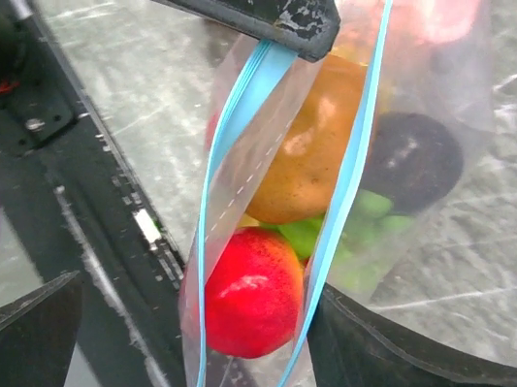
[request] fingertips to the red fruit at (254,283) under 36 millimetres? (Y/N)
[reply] N
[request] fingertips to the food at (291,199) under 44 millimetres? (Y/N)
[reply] N
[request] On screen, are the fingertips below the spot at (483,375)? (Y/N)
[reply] N
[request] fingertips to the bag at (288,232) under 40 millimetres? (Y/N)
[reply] N
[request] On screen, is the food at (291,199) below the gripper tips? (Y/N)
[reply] N
